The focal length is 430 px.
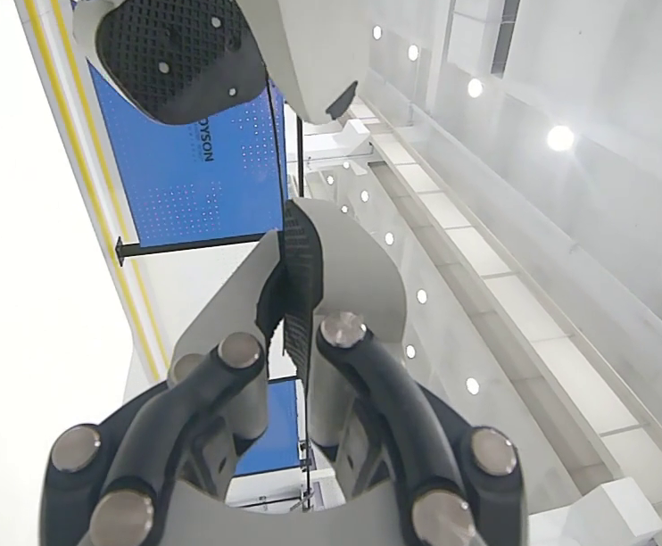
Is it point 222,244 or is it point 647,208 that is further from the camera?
point 647,208

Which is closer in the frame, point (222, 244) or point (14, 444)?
point (14, 444)

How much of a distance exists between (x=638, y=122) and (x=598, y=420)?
251.8 cm

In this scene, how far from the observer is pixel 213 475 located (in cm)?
7.8

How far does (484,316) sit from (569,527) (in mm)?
2057

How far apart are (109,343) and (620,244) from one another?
4270 mm

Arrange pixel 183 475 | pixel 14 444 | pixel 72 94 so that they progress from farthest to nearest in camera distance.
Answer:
pixel 72 94 → pixel 14 444 → pixel 183 475

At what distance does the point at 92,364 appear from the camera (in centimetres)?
54.3

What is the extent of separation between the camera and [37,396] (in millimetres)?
408

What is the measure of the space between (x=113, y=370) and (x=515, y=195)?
15.266 feet

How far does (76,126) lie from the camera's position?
1853mm

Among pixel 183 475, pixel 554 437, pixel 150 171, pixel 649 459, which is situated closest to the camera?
pixel 183 475

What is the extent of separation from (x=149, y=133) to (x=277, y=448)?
2987mm

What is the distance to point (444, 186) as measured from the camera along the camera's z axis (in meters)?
5.34

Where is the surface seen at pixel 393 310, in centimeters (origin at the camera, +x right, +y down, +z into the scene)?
(1.2, 0.8, 9.2)

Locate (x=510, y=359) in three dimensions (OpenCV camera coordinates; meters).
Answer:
(1.887, 0.939, 4.943)

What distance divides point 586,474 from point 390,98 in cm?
493.0

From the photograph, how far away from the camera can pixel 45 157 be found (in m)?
0.43

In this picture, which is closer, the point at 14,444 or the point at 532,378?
the point at 14,444

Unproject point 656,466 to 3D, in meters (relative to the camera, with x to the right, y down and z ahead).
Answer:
(2.656, 1.589, 3.866)

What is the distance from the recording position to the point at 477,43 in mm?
4545

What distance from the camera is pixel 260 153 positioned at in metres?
2.21

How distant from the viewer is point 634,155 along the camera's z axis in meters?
3.46
